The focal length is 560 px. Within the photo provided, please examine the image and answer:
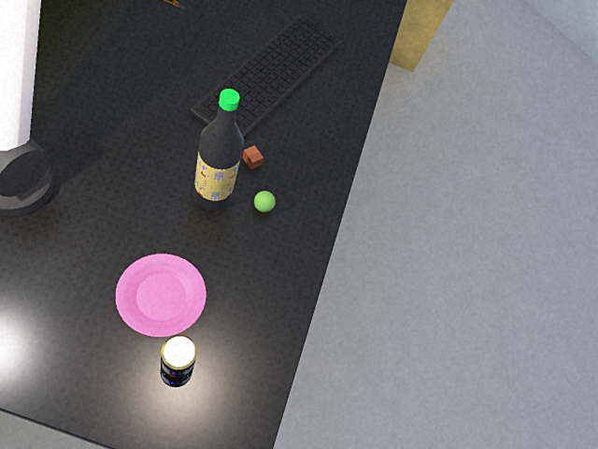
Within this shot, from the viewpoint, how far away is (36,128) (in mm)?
1112

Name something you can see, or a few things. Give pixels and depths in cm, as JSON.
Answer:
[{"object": "can", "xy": [177, 360], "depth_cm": 83.3}, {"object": "bottle", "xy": [219, 155], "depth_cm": 95.2}, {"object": "ball", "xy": [264, 201], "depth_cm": 110.5}, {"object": "plate", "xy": [161, 295], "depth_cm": 100.7}]

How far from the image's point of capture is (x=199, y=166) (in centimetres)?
101.1

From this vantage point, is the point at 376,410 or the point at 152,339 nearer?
the point at 152,339

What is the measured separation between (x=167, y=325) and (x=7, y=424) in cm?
89.7

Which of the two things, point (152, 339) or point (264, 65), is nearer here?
point (152, 339)

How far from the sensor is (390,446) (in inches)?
69.16

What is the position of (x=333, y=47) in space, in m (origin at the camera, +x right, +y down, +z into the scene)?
(0.085, -0.439, 1.386)

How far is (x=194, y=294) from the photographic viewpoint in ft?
3.33

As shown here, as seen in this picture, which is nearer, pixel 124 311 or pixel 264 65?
pixel 124 311

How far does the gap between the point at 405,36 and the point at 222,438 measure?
78.06 inches

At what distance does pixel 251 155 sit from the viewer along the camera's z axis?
116.5 cm

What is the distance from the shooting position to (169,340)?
0.84m

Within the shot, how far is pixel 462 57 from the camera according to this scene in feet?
8.83

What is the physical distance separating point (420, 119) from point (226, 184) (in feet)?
5.25

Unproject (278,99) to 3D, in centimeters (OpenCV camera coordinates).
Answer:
(-4.6, -28.3, 126.9)

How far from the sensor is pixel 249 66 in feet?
4.23

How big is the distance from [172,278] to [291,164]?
36.4 centimetres
